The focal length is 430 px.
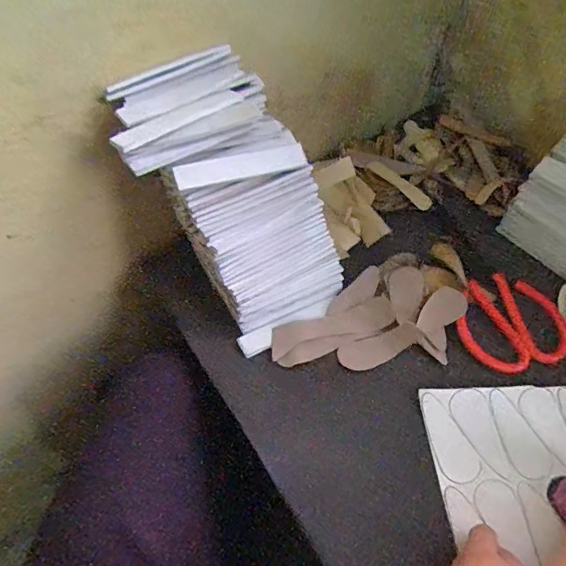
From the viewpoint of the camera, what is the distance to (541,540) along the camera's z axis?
0.31 m

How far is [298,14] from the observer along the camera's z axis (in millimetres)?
470

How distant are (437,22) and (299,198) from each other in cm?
32.5

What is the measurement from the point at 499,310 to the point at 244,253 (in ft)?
0.81

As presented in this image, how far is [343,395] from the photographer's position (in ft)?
1.23

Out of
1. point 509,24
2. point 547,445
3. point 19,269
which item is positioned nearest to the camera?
point 547,445

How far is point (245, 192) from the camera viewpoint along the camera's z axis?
35.2cm

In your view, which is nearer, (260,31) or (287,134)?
(287,134)

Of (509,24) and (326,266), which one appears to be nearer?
(326,266)

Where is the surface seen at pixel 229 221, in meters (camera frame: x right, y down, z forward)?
(-0.044, -0.050, 0.353)

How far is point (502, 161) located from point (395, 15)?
0.702 ft

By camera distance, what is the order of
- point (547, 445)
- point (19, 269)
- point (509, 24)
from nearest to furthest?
1. point (547, 445)
2. point (19, 269)
3. point (509, 24)

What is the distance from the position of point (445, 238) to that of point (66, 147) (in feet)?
1.25

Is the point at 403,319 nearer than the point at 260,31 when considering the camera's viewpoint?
Yes

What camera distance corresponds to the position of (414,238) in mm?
460

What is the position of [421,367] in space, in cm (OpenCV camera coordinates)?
(12.3, 7.5, 38.2)

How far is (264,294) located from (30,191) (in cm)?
22.7

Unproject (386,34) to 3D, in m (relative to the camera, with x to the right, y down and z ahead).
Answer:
(0.124, -0.298, 0.516)

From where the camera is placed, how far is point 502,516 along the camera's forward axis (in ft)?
1.05

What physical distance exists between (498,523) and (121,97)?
0.42 metres

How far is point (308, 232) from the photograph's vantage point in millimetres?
390

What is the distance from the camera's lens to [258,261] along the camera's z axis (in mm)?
378

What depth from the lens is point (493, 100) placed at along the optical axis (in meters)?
0.51
